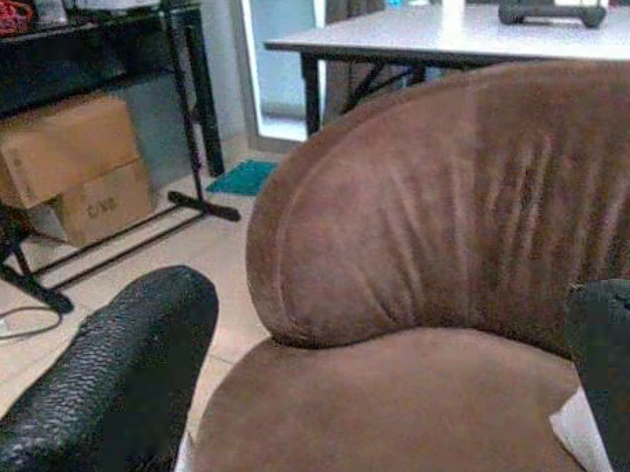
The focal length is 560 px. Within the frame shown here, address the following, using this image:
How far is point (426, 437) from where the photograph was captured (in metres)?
0.606

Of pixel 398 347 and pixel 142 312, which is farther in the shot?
pixel 398 347

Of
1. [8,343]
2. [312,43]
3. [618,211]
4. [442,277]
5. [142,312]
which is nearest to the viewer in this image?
[142,312]

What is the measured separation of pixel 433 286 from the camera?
2.609 feet

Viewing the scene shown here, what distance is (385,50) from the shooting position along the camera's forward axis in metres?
0.971

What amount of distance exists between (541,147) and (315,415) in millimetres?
447

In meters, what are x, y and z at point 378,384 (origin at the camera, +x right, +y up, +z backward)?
(0.080, -0.187, -0.695)

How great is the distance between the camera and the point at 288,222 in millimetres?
744

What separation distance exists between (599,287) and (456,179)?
2.270ft

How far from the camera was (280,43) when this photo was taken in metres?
1.074

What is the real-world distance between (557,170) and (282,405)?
0.459m

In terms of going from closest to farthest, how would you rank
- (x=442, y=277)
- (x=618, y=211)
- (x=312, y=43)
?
(x=618, y=211) → (x=442, y=277) → (x=312, y=43)

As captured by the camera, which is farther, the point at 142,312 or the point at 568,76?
the point at 568,76

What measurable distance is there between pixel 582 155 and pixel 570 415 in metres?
0.326

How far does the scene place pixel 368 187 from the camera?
2.487 feet

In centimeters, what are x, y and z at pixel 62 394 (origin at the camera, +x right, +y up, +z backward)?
(-2.8, -1.8, -6.3)

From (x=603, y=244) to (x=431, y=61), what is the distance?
43.3 centimetres

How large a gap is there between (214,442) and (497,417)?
33.3cm

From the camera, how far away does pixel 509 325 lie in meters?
0.776

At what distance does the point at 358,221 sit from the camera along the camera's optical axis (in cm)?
75.7

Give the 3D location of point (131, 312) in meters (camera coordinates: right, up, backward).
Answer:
(-0.025, -0.010, -0.077)

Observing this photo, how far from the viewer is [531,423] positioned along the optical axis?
0.617 metres

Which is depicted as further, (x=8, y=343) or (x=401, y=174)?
(x=8, y=343)
